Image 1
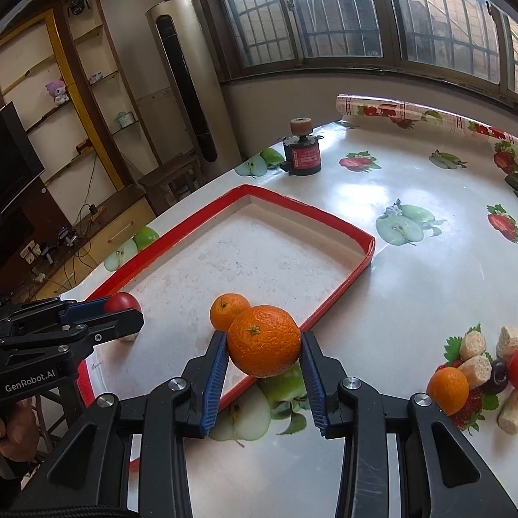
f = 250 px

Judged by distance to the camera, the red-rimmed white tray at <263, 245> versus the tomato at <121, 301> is farther.
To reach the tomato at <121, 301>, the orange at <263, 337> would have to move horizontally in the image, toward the left.
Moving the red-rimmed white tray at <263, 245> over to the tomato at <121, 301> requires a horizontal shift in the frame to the left.
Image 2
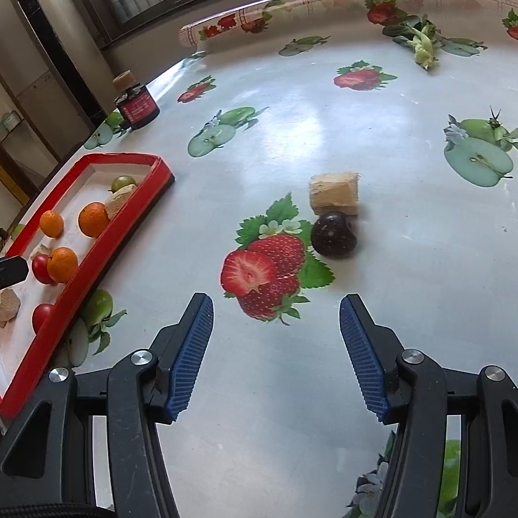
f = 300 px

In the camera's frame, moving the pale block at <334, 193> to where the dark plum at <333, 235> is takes 3mm to the left, 25mm down and 12mm back.
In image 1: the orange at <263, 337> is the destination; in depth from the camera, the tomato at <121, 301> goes closer
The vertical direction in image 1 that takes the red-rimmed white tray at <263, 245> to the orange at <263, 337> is down.
